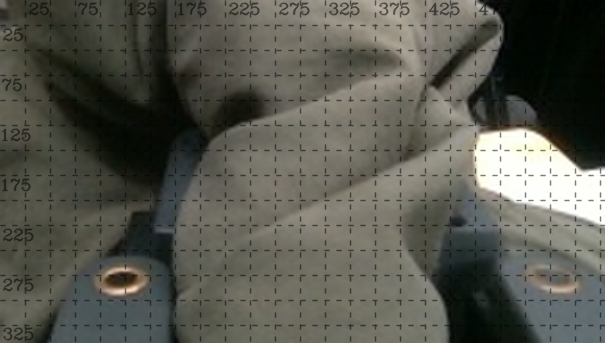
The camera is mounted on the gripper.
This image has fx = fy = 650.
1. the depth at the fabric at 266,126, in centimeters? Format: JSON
{"answer_cm": 8.2}
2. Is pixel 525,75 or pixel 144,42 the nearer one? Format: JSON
{"answer": "pixel 144,42"}
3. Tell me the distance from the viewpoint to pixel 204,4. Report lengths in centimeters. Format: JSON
{"answer_cm": 9.2}
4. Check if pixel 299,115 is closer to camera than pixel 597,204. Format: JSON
{"answer": true}
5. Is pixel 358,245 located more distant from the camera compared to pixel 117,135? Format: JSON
{"answer": false}
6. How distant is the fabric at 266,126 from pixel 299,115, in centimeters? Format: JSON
{"answer_cm": 0.4}
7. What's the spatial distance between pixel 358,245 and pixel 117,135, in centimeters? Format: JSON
{"answer_cm": 7.1}
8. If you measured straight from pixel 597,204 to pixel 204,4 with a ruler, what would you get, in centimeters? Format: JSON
{"answer_cm": 67.6}
